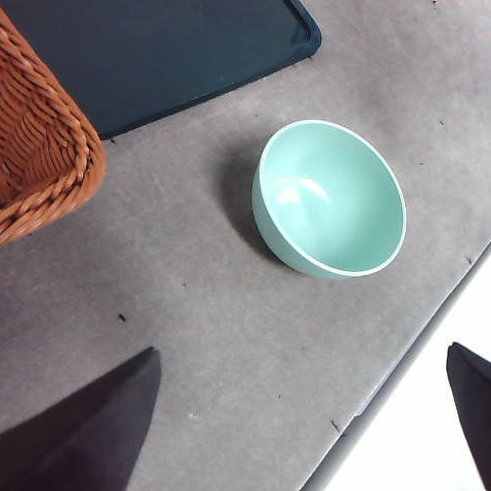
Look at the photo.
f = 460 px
**Question:** How far must the jaws travel forward to reach the level of the bowl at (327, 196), in inches?
**Answer:** About 10.7 inches

**Question:** In the direction the gripper is pointing, how far off is the tray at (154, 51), in inches?
**Answer:** About 11.1 inches

**Question:** gripper axis vs the bowl: inside 0.8 inches?
**Answer:** No

**Question:** What planar move lines the claw up with the tray, no forward motion, in inches?
**Answer:** 4.6 inches left, 3.4 inches up

